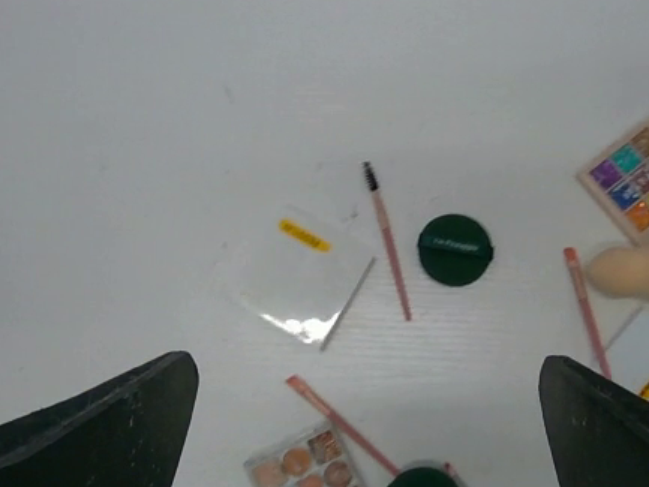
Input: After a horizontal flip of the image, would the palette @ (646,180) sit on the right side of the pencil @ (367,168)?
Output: No
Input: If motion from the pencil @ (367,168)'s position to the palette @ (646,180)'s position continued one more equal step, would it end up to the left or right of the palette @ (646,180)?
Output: Right
